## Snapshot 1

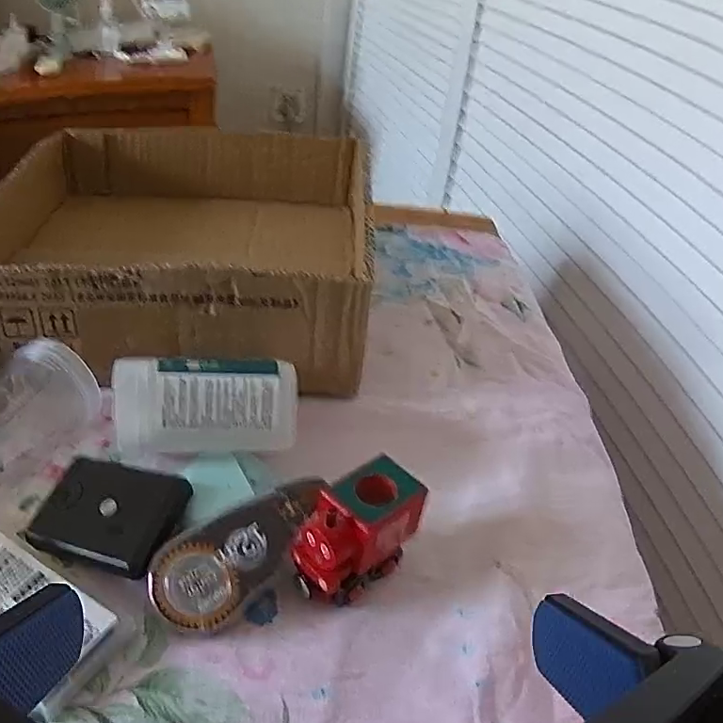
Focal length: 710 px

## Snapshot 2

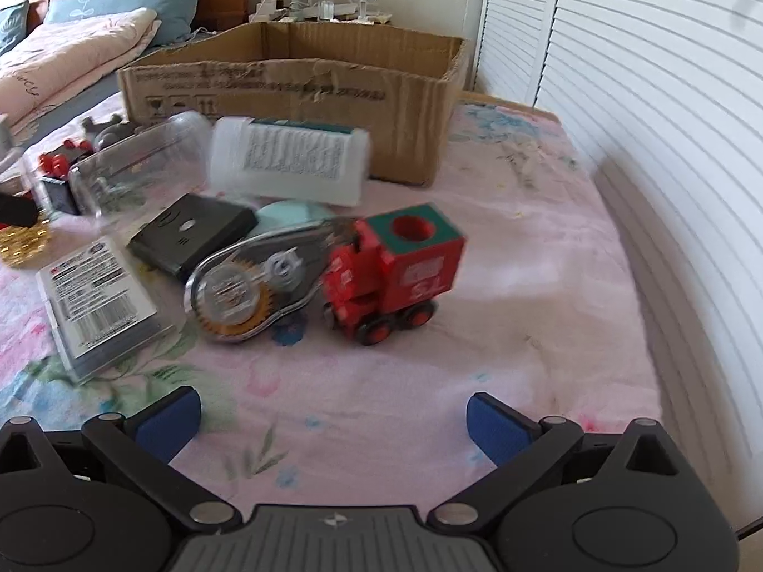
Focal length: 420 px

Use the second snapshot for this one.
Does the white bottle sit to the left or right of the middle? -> left
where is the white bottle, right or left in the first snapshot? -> left
